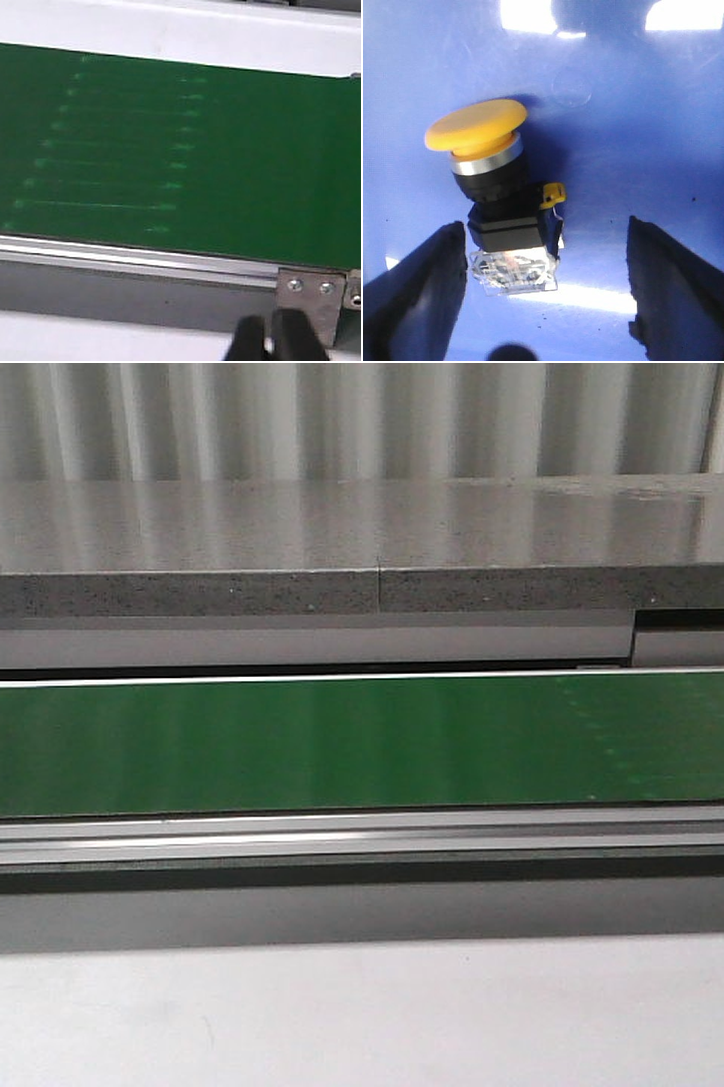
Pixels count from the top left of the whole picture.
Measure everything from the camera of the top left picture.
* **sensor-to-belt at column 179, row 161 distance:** 351 millimetres
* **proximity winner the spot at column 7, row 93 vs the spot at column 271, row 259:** The spot at column 271, row 259
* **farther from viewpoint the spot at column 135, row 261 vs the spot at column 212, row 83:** The spot at column 212, row 83
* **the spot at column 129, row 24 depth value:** 527 millimetres
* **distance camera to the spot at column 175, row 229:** 324 millimetres
